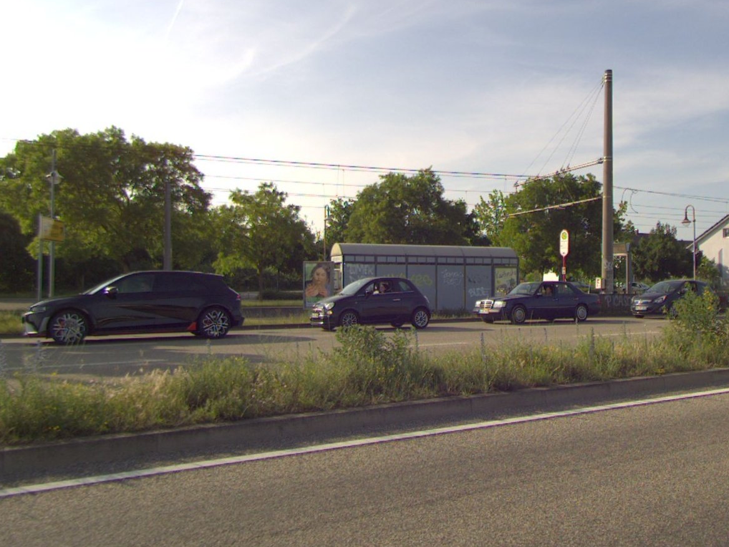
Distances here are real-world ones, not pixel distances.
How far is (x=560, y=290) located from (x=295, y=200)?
26.1m

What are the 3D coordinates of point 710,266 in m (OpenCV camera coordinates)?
(43.56, -0.79, 74.30)

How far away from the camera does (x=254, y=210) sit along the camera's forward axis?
39783 millimetres

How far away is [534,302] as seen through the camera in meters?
20.1

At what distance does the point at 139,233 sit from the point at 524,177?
2199 cm

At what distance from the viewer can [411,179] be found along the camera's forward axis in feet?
130

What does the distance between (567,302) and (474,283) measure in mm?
6488

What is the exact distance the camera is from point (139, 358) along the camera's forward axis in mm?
9792

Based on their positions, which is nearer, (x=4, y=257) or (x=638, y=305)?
(x=638, y=305)

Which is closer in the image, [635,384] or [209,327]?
[635,384]

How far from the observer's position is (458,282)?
26487mm

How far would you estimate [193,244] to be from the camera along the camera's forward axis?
124 ft

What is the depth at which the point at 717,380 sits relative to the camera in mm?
7714

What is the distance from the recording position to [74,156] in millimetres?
32330

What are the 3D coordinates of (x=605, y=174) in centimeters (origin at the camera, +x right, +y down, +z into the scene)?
(1166, -460, 2884)

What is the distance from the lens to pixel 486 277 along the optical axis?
26948 millimetres

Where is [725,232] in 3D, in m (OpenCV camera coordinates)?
(45.00, -4.95, 73.27)

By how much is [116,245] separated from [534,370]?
31221 millimetres

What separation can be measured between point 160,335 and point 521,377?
389 inches

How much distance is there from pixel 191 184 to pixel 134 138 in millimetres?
4164

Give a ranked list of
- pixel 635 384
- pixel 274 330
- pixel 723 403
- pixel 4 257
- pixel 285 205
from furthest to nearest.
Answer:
pixel 4 257 → pixel 285 205 → pixel 274 330 → pixel 635 384 → pixel 723 403

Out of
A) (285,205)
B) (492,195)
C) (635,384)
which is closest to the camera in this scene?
(635,384)

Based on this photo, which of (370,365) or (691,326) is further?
(691,326)
